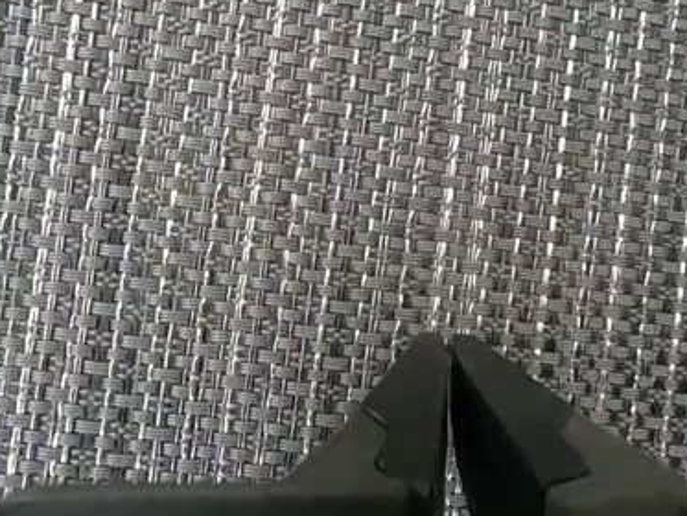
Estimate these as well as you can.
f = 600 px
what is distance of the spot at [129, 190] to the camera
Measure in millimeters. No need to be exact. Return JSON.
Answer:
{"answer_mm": 108}
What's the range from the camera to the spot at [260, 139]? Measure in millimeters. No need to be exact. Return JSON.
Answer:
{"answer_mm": 111}
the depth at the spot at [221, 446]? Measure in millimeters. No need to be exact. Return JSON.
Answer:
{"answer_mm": 109}
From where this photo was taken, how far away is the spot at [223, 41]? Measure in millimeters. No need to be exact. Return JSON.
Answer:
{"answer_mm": 111}
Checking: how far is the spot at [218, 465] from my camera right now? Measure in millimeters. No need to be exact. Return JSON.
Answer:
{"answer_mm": 110}
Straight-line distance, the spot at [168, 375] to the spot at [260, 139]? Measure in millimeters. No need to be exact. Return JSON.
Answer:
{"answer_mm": 45}
